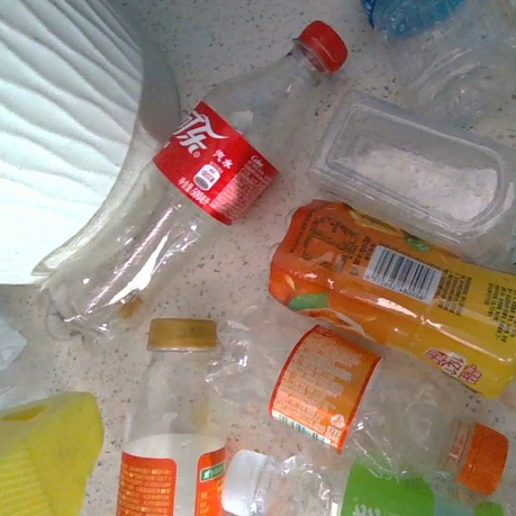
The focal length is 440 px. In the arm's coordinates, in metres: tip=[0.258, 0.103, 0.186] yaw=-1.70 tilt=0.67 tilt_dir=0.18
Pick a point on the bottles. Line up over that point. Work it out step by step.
Bottles: pixel (397, 297)
Spot straight below the gripper: (377, 363)
Gap right in the image ≈ 0.012 m
Gap up in the image ≈ 0.032 m
Image right, in the arm's axes = (cos(yaw), sin(yaw)) = (cos(-1.70), sin(-1.70)) = (-0.129, -0.992)
Image up, in the arm's axes = (-sin(yaw), cos(yaw)) = (0.992, -0.129)
Move = gap right * image right + gap up * image up = 0.012 * (-0.129, -0.992) + 0.032 * (0.992, -0.129) = (0.030, -0.016) m
New position = tip + move = (0.258, 0.103) + (0.030, -0.016) = (0.288, 0.087) m
Length of the move = sqrt(0.030^2 + (-0.016)^2) = 0.034 m
Lined up to begin with (within 0.02 m)? 0.034 >= 0.02, so no
